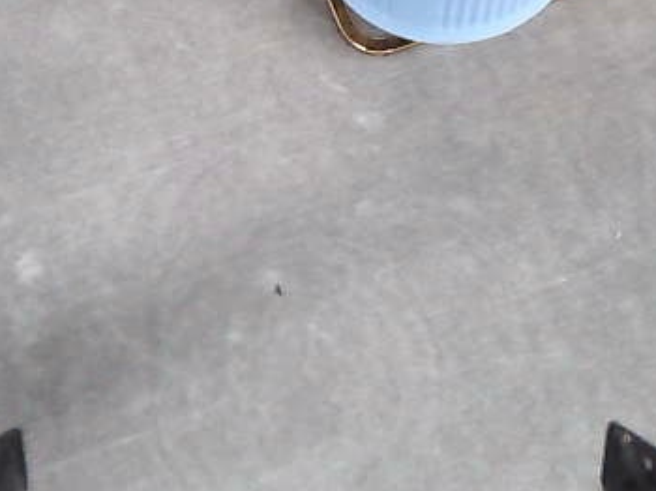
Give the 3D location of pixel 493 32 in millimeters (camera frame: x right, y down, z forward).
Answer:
(53, -68, 272)

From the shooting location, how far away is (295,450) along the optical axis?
269 millimetres

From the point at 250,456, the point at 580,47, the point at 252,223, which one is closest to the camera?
the point at 250,456

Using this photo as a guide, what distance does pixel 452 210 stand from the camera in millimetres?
299

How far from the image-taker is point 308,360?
10.93 inches

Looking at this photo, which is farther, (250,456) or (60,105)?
(60,105)

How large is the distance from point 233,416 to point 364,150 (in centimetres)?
10.3

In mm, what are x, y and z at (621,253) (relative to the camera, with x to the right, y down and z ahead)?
(104, 3, 303)

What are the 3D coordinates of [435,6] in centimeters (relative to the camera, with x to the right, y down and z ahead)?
(3.2, -7.1, 25.5)

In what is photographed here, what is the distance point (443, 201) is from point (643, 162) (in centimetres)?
7.8

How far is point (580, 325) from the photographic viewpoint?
294mm

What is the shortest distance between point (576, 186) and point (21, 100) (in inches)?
7.72

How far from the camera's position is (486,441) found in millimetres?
279

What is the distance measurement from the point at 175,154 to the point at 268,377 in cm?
8.3

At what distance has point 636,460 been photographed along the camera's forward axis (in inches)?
4.54

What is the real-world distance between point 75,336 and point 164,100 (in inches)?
3.41

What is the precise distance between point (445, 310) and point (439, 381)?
2.4 cm

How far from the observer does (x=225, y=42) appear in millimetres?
304

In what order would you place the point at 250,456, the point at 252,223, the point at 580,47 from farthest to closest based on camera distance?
1. the point at 580,47
2. the point at 252,223
3. the point at 250,456

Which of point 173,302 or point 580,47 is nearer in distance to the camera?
point 173,302

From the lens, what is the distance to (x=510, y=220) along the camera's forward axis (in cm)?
30.1

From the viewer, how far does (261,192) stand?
29.1 cm

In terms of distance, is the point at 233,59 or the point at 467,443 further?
the point at 233,59
